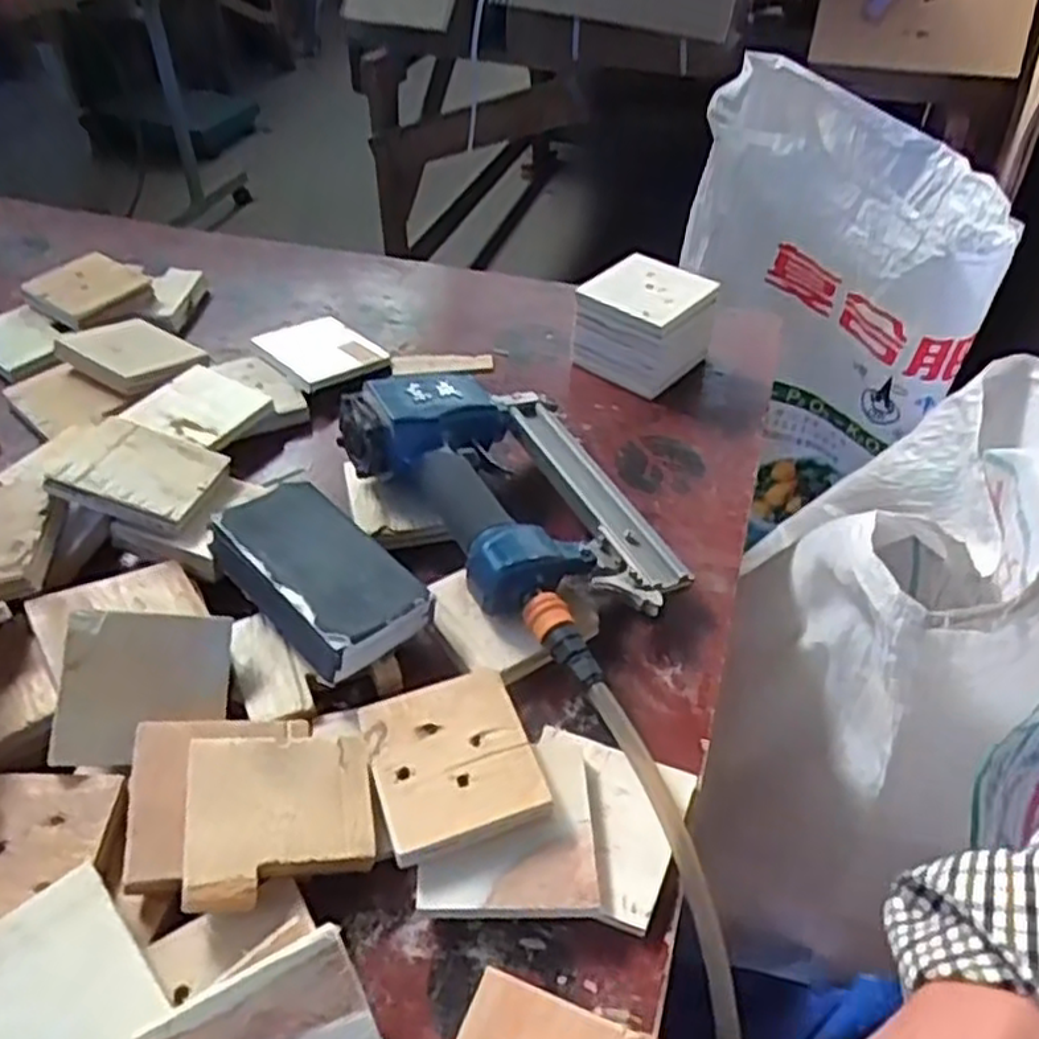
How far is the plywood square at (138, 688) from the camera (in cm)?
48.4
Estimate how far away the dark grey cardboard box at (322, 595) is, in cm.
53.8
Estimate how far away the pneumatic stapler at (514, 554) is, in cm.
60.0
